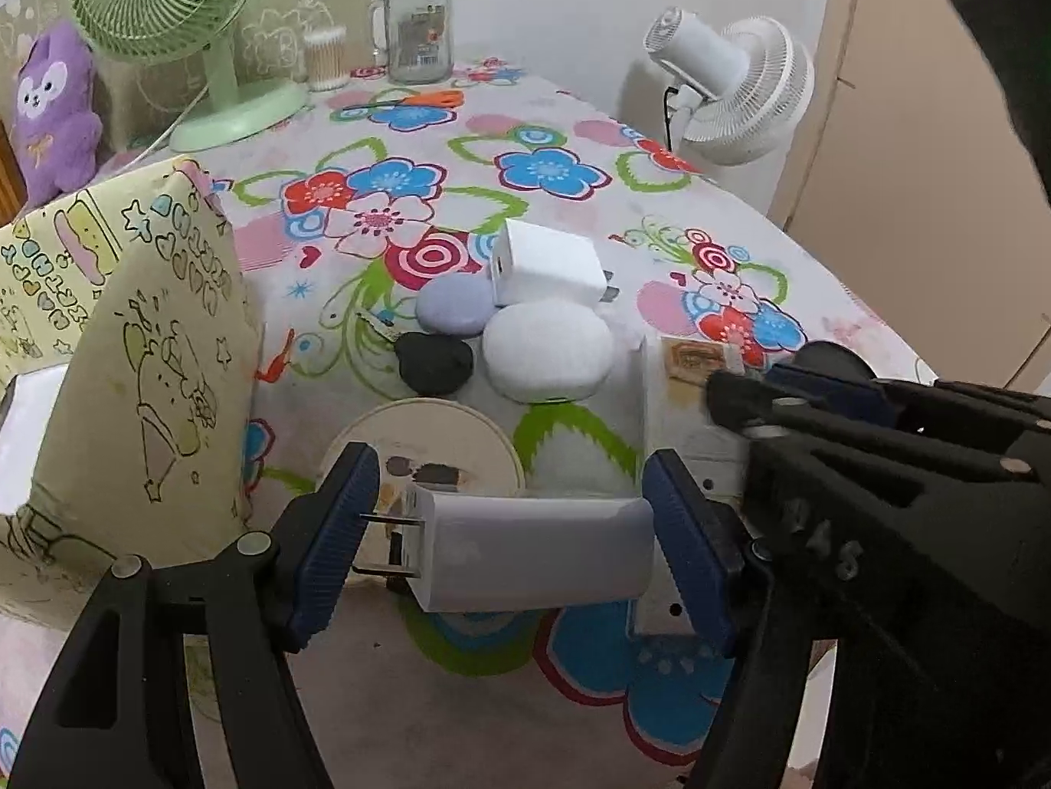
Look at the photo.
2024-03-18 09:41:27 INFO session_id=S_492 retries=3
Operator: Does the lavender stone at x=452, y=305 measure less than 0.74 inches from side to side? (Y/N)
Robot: N
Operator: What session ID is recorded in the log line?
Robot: The session ID recorded is S_492.
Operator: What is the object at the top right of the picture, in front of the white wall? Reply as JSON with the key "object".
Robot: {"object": "fan"}
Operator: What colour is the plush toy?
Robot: The plush toy is purple.
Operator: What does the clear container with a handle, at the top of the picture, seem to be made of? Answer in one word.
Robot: Glass
